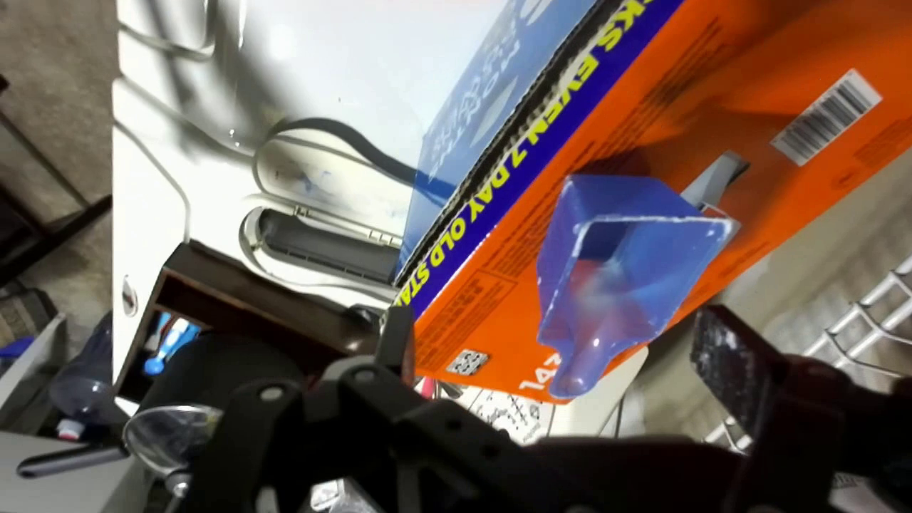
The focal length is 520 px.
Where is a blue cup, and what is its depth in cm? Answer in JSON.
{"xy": [620, 271], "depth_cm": 26.2}
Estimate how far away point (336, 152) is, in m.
0.538
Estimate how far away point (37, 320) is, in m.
1.972
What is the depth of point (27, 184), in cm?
162.3
